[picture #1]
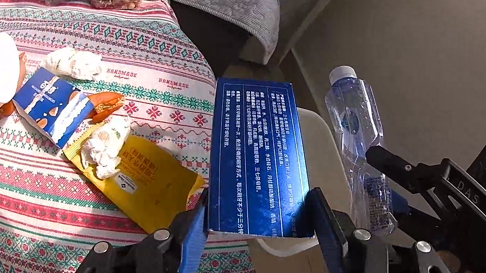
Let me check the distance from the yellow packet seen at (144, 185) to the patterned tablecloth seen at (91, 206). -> approx. 5.9 cm
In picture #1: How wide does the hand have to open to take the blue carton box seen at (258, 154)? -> approx. 5.4 cm
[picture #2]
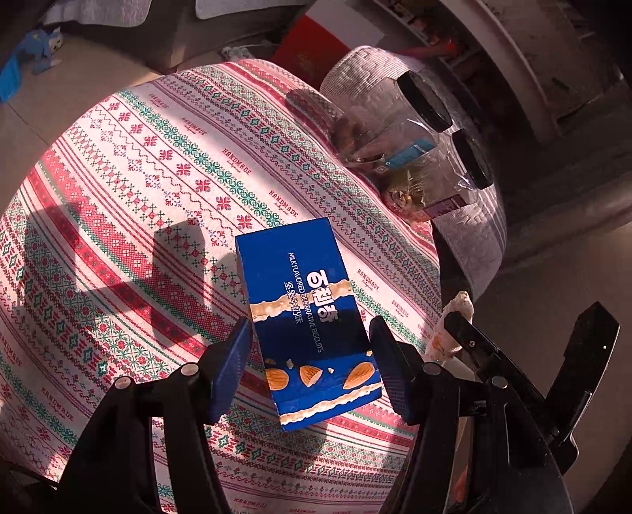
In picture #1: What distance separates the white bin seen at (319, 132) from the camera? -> approx. 41.8 cm
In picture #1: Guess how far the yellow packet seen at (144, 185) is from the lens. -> approx. 17.4 cm
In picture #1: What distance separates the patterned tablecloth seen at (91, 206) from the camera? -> approx. 14.5 cm
